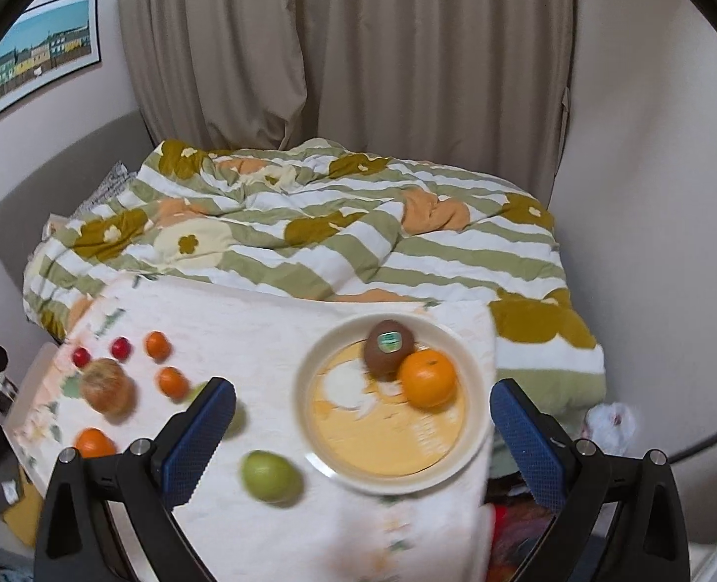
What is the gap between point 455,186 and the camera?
101.5 centimetres

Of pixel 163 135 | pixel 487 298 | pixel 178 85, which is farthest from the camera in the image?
pixel 163 135

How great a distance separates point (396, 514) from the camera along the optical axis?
0.720 feet

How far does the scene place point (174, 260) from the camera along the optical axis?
0.77 m

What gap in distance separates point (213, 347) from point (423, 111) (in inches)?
48.35

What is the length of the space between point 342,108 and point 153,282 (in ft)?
3.69

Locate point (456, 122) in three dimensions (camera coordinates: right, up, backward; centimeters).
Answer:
(42.3, 73.1, -112.3)

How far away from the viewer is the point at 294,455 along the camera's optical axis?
26.2 cm

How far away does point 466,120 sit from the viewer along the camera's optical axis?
1.10 meters

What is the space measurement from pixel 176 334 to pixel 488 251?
0.73 m

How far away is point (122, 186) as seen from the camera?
105.2 cm

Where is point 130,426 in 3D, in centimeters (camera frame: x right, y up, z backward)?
(-27.8, -16.3, -26.5)

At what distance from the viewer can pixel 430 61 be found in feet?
3.08

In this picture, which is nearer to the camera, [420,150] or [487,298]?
[487,298]

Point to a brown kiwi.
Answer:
(389, 351)

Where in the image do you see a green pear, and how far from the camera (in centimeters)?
(271, 475), 20.8 centimeters

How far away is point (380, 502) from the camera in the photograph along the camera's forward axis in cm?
22.9

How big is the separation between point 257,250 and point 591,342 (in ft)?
2.63

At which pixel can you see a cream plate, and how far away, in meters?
(473, 403), 0.278 meters

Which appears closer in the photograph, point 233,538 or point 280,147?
point 233,538

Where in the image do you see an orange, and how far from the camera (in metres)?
(428,378), 0.267 metres
